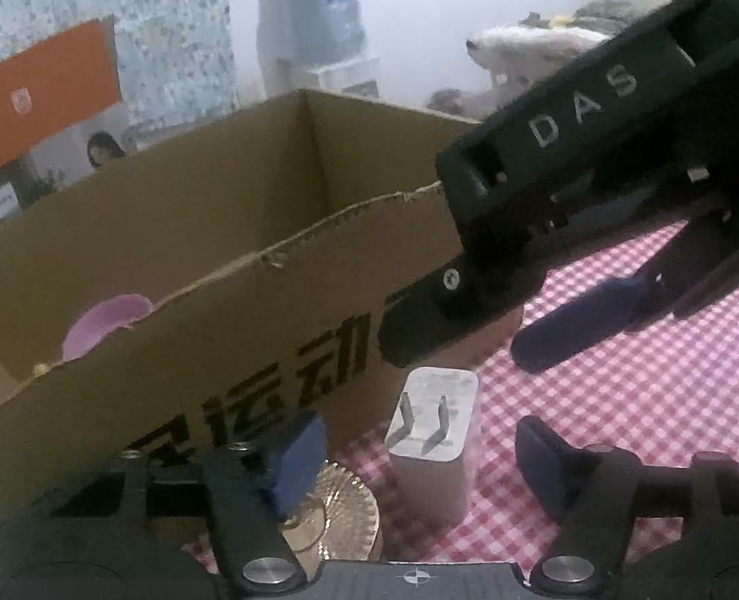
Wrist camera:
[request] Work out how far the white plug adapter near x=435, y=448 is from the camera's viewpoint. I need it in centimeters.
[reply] 16.3 cm from the camera.
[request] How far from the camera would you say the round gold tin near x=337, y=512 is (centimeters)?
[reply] About 15.5 cm from the camera.
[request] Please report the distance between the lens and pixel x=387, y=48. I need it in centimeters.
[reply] Around 181.1 cm.
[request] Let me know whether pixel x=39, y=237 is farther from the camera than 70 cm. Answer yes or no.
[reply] No
